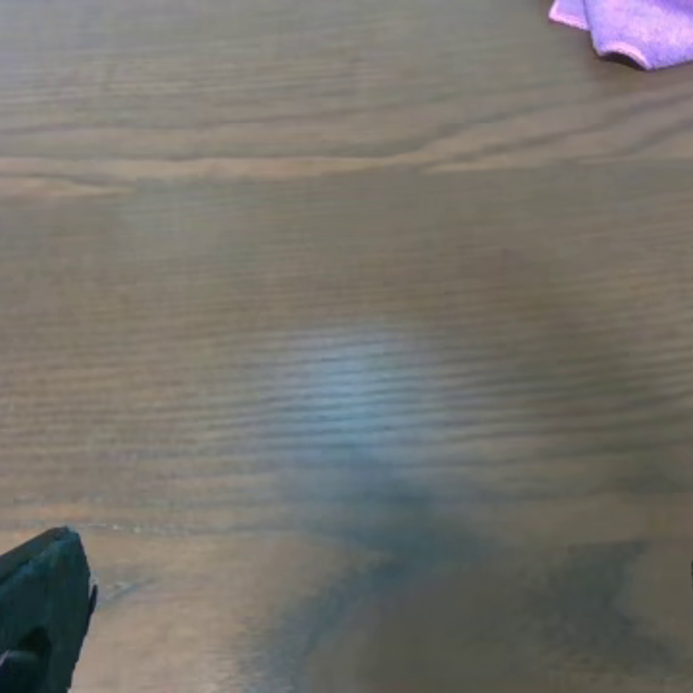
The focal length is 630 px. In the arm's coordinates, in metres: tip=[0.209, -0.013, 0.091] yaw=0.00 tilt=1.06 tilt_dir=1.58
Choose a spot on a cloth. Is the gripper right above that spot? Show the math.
Cloth: pixel (663, 31)
Going straight down, the gripper lands at: (382, 675)
Gap right in the image ≈ 0.151 m
Gap up in the image ≈ 0.308 m
Image right, in the arm's axes = (cos(yaw), sin(yaw)) = (cos(0.00), sin(0.00)) = (1.000, 0.000)
Image up, in the arm's axes = (-sin(yaw), cos(yaw)) = (0.000, 1.000)
Move = gap right × image right + gap up × image up = 0.151 × (1.000, 0.000) + 0.308 × (0.000, 1.000) = (0.151, 0.308) m
Target = tip + move = (0.209, -0.013) + (0.151, 0.308) = (0.360, 0.295) m
Length of the move = √(0.151² + 0.308²) = 0.343 m
Lined up (within 0.02 m)? 0.343 ≥ 0.02, so no
